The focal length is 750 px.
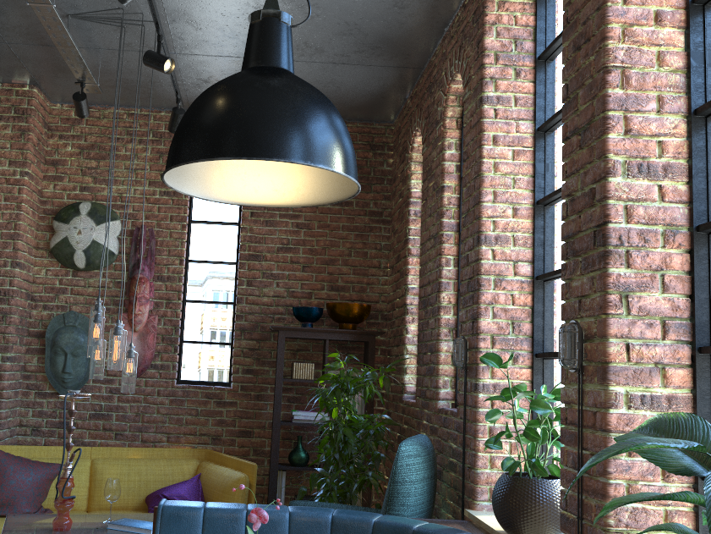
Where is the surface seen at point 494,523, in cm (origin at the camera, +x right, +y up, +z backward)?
(55, -101, -302)

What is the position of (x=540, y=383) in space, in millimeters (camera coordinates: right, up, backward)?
(805, -511, -3359)

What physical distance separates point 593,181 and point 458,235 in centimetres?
188

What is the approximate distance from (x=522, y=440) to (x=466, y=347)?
0.74 m

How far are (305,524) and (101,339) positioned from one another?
1.55m

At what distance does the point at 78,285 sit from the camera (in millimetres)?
5407

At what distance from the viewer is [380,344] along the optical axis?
5655 millimetres

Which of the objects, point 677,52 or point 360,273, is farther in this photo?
point 360,273

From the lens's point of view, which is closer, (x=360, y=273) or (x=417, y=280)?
(x=417, y=280)

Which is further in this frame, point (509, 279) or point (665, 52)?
point (509, 279)

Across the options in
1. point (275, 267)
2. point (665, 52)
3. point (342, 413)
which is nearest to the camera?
point (665, 52)

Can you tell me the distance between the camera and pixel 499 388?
3.35 m

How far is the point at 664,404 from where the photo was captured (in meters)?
2.16

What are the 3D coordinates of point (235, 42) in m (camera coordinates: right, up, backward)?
(-0.73, 1.36, -4.48)

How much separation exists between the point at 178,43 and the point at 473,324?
99.5 inches

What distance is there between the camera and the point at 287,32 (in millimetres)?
1991

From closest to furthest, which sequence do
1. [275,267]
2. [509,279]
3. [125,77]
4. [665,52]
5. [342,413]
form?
[665,52] → [509,279] → [342,413] → [125,77] → [275,267]

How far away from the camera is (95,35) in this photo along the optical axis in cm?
440

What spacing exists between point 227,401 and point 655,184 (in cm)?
388

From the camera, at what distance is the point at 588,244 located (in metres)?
2.30

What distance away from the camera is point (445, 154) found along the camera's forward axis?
422 centimetres

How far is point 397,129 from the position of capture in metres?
5.68

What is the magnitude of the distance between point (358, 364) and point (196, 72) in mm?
2409
